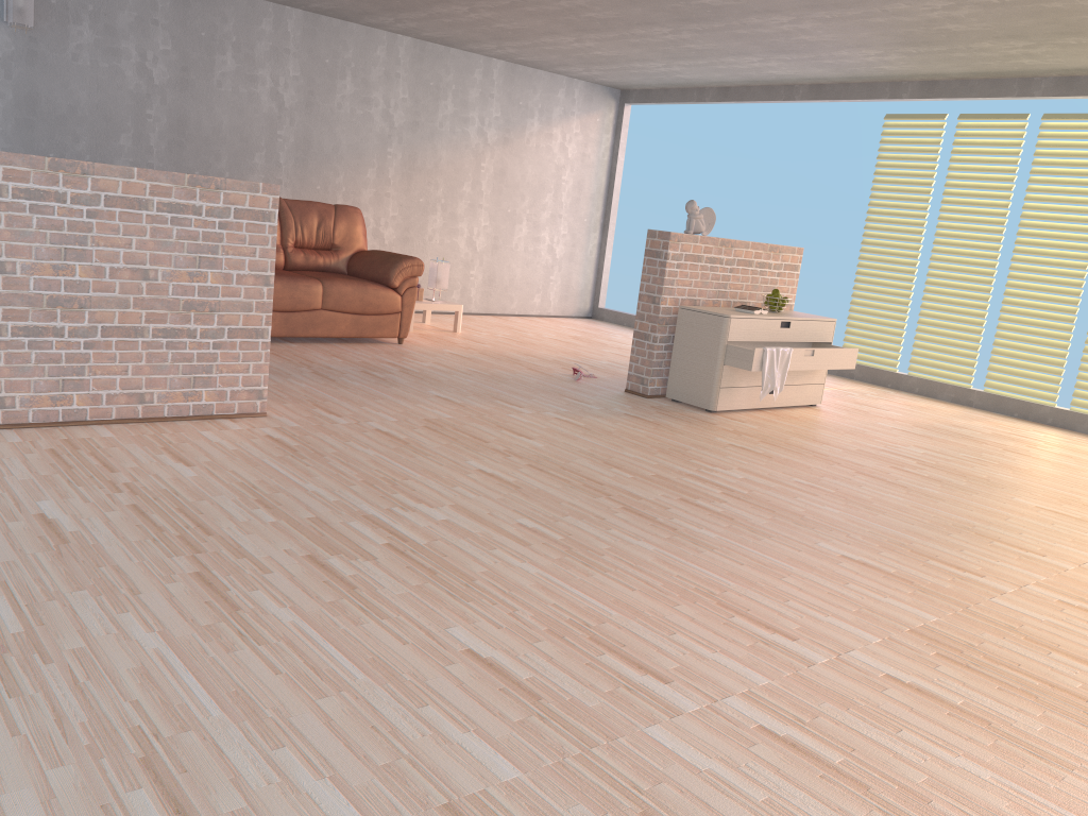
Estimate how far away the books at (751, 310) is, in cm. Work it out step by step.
Edges: (735, 306), (767, 313)
Real size: about 20.8 cm
Size in pixels = sqrt((767 - 735)^2 + (313 - 306)^2) = 33 px
Focal length: about 940 px
Distance from the camera = focal length * real size / size in pixels = 940 * 20.8 / 33 = 592.5 cm
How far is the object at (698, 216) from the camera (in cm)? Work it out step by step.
Edges: (694, 200), (694, 234)
Real size: about 22.2 cm
Size in pixels = 234 - 200 = 34 px
Distance from the camera = focal length * real size / size in pixels = 940 * 22.2 / 34 = 613.8 cm
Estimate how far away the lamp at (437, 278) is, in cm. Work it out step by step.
Edges: (437, 259), (435, 293)
Real size: about 30.1 cm
Size in pixels = sqrt((437 - 435)^2 + (293 - 259)^2) = 34 px
Distance from the camera = focal length * real size / size in pixels = 940 * 30.1 / 34 = 832.2 cm
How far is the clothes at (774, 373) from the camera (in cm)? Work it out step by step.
Edges: (779, 347), (775, 400)
Real size: about 32.2 cm
Size in pixels = sqrt((779 - 775)^2 + (400 - 347)^2) = 53 px
Distance from the camera = focal length * real size / size in pixels = 940 * 32.2 / 53 = 571.1 cm
